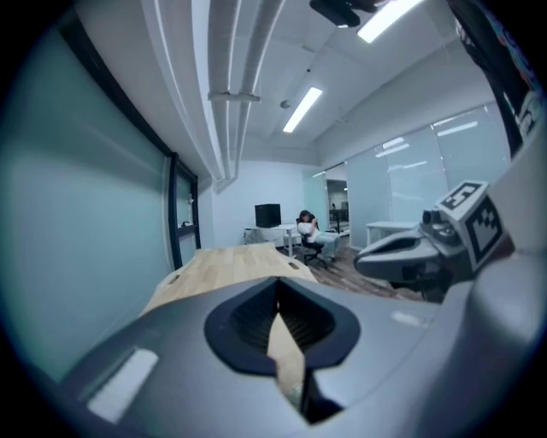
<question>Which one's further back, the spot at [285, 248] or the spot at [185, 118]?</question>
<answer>the spot at [285, 248]</answer>
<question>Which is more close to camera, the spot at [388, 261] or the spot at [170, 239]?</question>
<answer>the spot at [388, 261]</answer>
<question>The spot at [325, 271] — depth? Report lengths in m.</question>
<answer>2.13 meters</answer>
